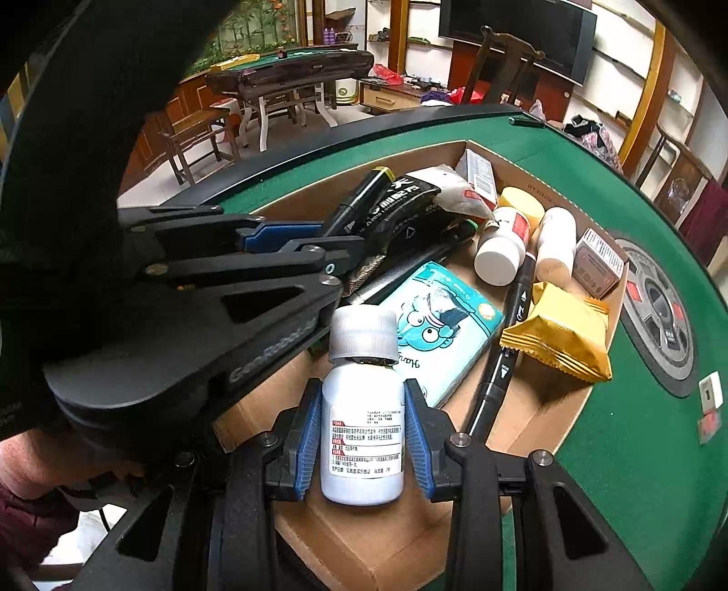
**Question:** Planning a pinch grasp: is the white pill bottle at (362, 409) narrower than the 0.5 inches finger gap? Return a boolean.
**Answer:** False

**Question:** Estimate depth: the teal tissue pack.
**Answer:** 5.2 inches

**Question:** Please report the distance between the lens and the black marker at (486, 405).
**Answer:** 4.7 inches

